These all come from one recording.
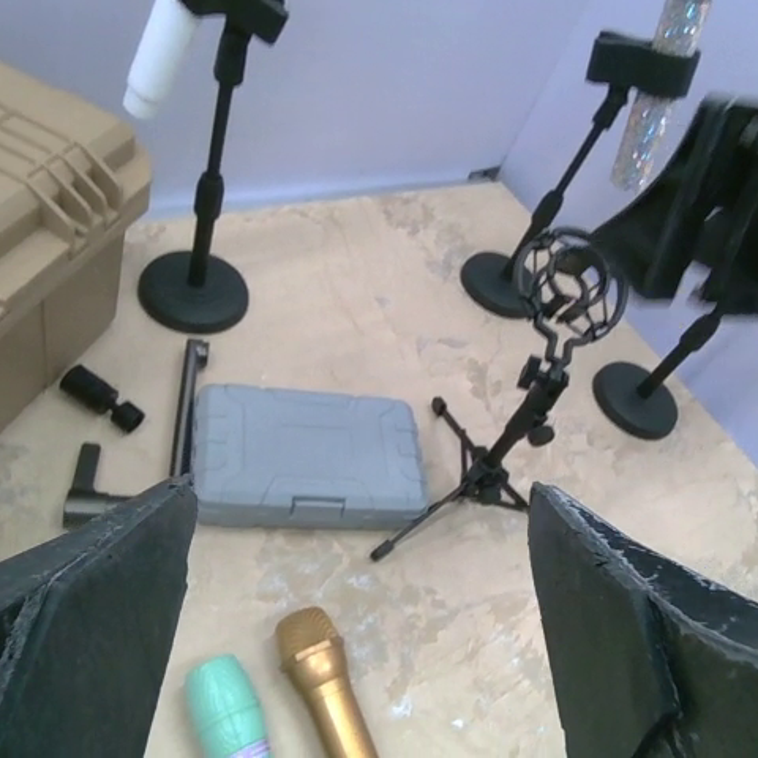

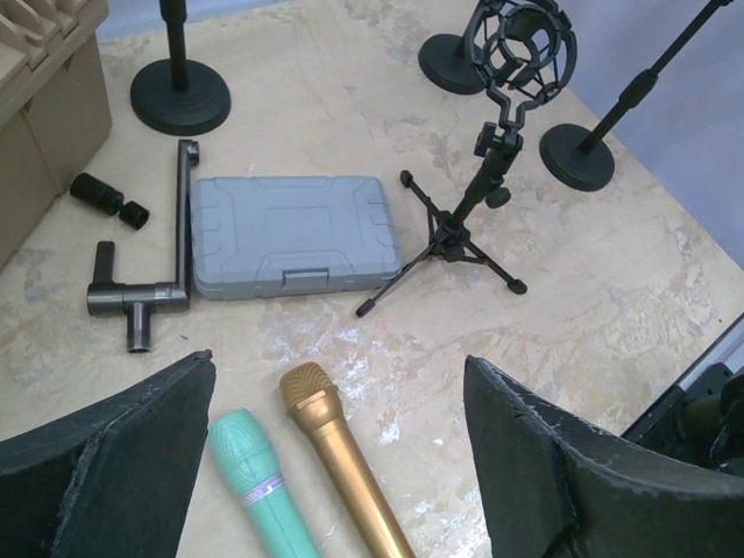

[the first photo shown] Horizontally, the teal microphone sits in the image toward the left.
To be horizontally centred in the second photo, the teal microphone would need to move right.
